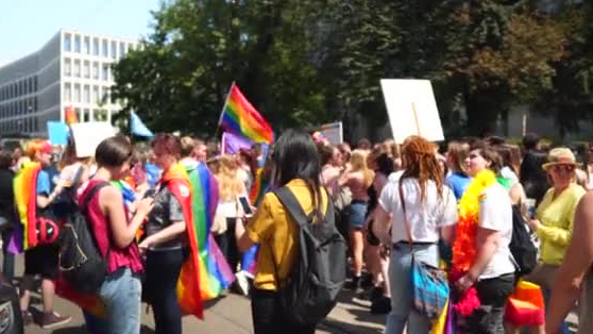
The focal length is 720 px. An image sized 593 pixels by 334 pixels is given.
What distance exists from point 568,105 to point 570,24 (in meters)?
4.28

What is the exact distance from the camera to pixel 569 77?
27.0 m

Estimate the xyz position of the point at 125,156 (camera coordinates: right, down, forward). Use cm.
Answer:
(-114, -7, 480)

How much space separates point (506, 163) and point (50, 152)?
18.2ft

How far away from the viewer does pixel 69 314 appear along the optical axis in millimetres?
7571

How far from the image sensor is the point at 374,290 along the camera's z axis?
26.5 ft

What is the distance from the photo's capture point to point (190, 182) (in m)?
6.08

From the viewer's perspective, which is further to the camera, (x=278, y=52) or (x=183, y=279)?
(x=278, y=52)

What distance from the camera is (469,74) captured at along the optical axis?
80.5 feet

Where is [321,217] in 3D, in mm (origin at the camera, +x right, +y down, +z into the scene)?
(131, 264, 3769)

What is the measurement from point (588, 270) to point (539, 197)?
622 cm

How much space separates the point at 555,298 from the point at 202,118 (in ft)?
122

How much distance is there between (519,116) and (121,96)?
27.0 m

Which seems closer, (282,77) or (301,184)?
(301,184)

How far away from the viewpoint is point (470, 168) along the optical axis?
6068mm

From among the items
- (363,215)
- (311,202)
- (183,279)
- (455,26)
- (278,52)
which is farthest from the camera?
(278,52)

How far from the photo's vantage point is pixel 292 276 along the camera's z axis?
3702mm

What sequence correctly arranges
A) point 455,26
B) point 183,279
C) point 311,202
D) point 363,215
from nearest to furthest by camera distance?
point 311,202 → point 183,279 → point 363,215 → point 455,26

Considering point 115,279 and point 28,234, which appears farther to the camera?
point 28,234

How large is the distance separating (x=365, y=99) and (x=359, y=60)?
163 centimetres

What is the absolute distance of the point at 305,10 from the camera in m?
29.5

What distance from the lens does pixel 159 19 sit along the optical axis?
43962 mm

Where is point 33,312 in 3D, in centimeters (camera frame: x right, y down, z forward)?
(-282, 155, 772)
